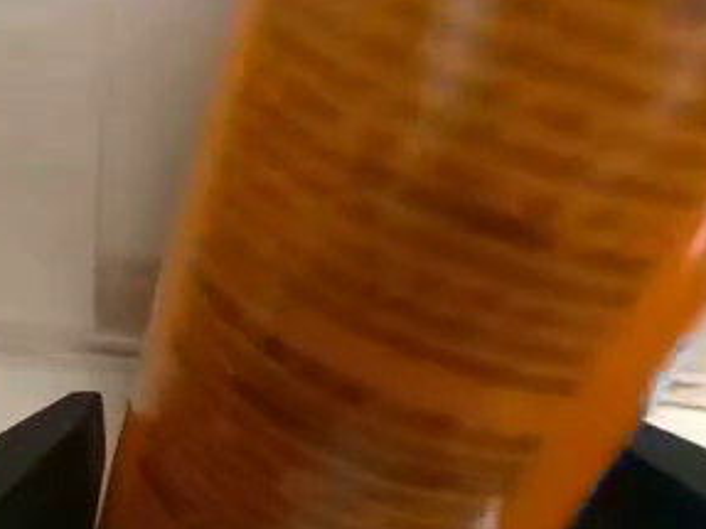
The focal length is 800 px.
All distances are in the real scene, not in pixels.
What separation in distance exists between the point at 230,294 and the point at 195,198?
1.1cm

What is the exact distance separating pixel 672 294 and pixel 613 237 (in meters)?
0.010

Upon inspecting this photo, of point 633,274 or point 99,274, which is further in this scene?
point 99,274

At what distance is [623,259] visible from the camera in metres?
0.067

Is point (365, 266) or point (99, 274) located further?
point (99, 274)

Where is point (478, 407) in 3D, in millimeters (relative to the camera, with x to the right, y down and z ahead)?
(11, 12, 71)

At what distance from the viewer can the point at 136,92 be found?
0.324 feet

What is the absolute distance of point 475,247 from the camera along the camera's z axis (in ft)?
0.211

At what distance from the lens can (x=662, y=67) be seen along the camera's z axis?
0.060 m

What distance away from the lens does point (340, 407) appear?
7.1cm

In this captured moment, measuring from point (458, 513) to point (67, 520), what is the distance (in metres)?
0.043

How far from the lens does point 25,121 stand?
0.321 ft

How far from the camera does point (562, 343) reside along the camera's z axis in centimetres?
7.0

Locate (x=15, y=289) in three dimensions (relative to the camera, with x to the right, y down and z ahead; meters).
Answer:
(-0.049, 0.004, 0.111)

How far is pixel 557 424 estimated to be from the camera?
0.075m

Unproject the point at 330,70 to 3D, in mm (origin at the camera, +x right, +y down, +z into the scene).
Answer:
(-2, -15, 63)

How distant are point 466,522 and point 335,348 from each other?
2.3 centimetres

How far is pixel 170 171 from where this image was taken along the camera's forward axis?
0.346 feet

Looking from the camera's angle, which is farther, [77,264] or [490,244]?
[77,264]

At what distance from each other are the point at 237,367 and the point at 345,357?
0.011 metres
